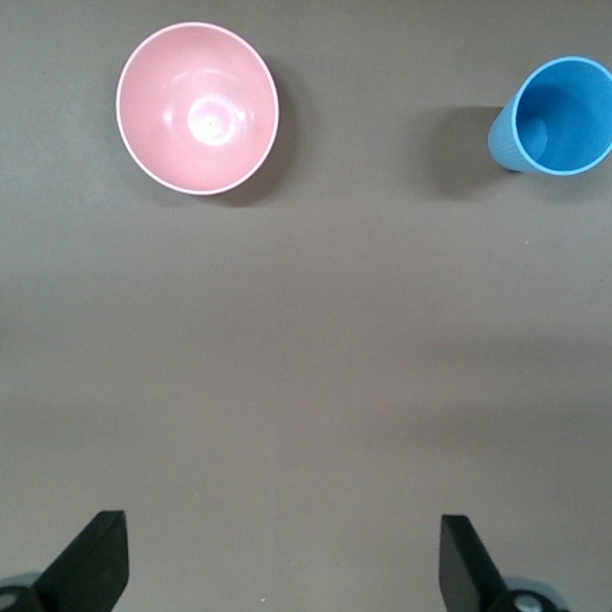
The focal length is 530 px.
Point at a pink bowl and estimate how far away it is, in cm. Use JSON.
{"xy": [197, 96], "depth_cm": 47.3}
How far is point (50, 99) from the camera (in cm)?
48.8
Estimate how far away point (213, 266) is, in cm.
51.5
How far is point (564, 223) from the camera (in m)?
0.502
